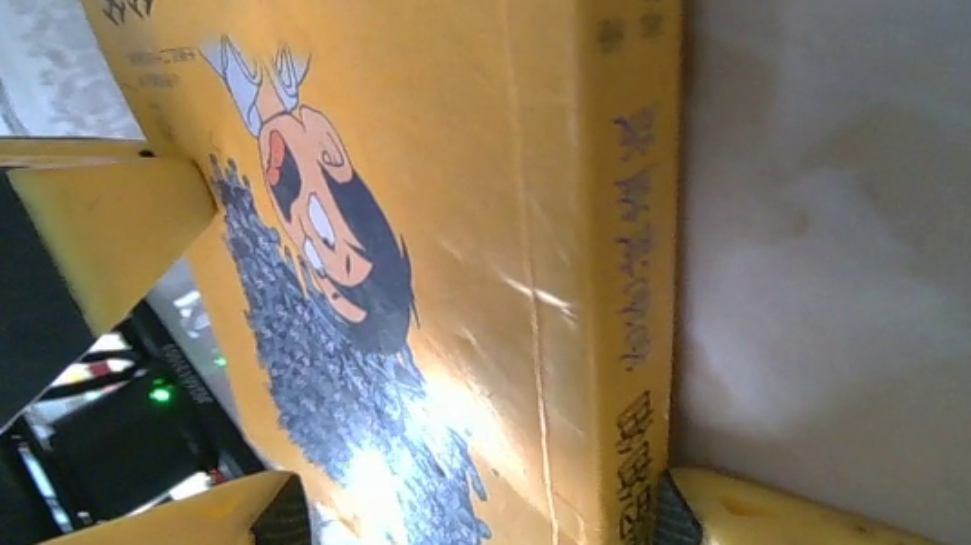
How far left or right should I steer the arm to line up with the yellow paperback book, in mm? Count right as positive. -9
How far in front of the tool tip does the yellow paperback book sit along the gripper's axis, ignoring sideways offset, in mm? 7
